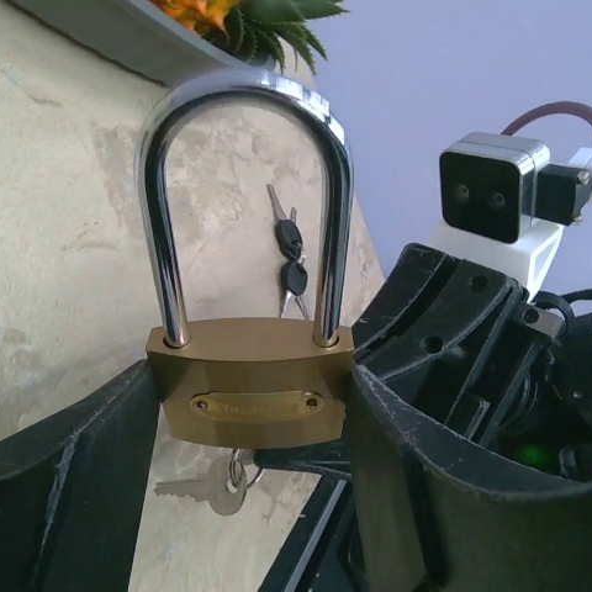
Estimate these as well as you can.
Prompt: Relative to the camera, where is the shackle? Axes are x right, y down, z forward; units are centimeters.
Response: -0.4, -3.9, 8.8

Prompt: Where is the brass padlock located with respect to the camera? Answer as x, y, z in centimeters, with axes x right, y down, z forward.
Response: -0.9, 2.3, 13.2

